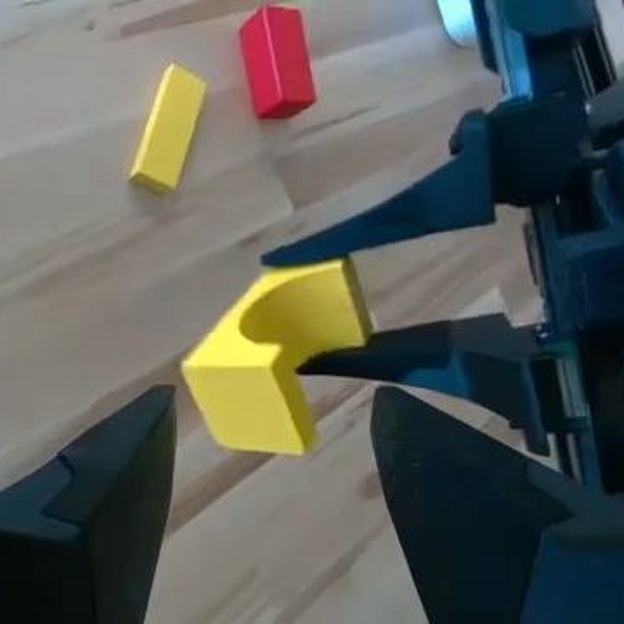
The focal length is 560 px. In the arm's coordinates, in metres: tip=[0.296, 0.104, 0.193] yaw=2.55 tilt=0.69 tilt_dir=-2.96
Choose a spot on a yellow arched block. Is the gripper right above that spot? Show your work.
Yellow arched block: at (295, 319)
Where the gripper would land: (46, 397)
Offset right in the picture ≈ 0.049 m
Offset up in the picture ≈ 0.028 m
Picture right, in the arm's axes = (cos(yaw), sin(yaw)) = (cos(2.55), sin(2.55)) = (-0.830, 0.558)
Picture up, in the arm's axes = (-sin(yaw), cos(yaw)) = (-0.558, -0.830)
Move = offset right * picture right + offset up * picture up = 0.049 * (-0.830, 0.558) + 0.028 * (-0.558, -0.830) = (-0.056, 0.004) m
Target = tip + move = (0.296, 0.104) + (-0.056, 0.004) = (0.240, 0.108) m
Length of the move = sqrt((-0.056)^2 + 0.004^2) = 0.056 m
Lined up (within 0.02 m)? 0.056 >= 0.02, so no
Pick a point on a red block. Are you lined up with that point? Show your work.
Red block: at (273, 32)
Where the gripper would land: (46, 397)
Offset right in the picture ≈ 0.122 m
Offset up in the picture ≈ 0.223 m
Picture right, in the arm's axes = (cos(yaw), sin(yaw)) = (cos(2.55), sin(2.55)) = (-0.830, 0.558)
Picture up, in the arm's axes = (-sin(yaw), cos(yaw)) = (-0.558, -0.830)
Move = offset right * picture right + offset up * picture up = 0.122 * (-0.830, 0.558) + 0.223 * (-0.558, -0.830) = (-0.226, -0.117) m
Target = tip + move = (0.296, 0.104) + (-0.226, -0.117) = (0.070, -0.013) m
Length of the move = sqrt((-0.226)^2 + (-0.117)^2) = 0.254 m
Lined up (within 0.02 m)? 0.254 >= 0.02, so no
